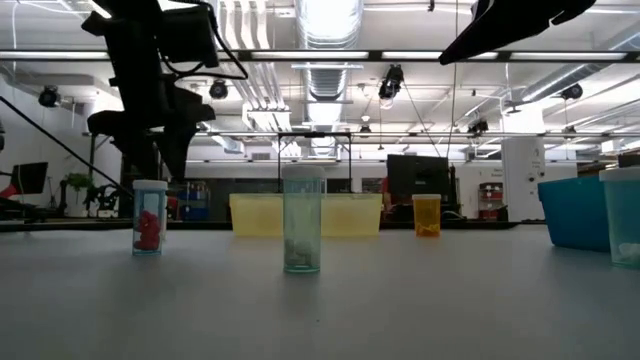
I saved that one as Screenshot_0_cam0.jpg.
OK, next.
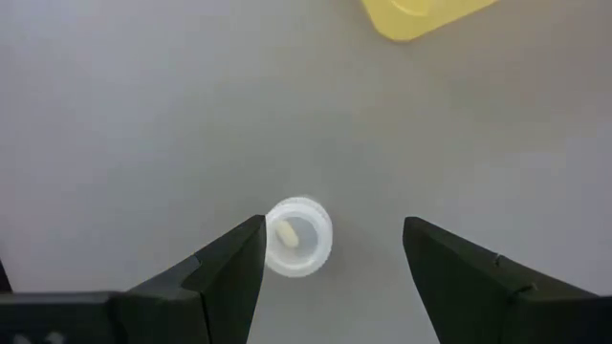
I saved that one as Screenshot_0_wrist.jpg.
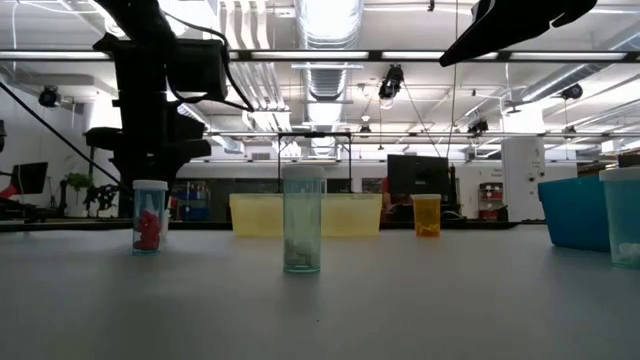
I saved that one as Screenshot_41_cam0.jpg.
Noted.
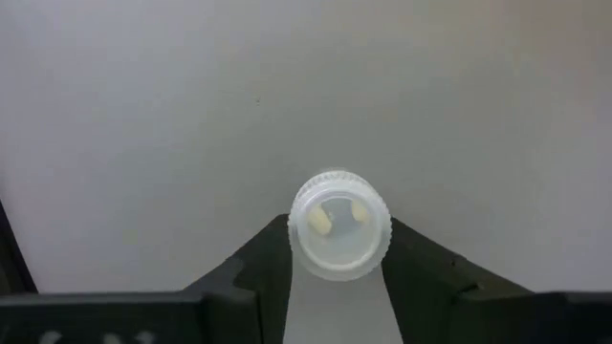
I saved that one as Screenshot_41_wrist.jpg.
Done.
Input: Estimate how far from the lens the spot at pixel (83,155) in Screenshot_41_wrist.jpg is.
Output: 0.205m
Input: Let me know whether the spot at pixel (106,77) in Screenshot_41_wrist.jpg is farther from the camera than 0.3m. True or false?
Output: false
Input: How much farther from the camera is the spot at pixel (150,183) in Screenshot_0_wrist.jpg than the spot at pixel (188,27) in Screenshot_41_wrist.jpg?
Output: 0.036m
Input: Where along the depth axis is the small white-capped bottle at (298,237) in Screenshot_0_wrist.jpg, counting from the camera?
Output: 0.218m
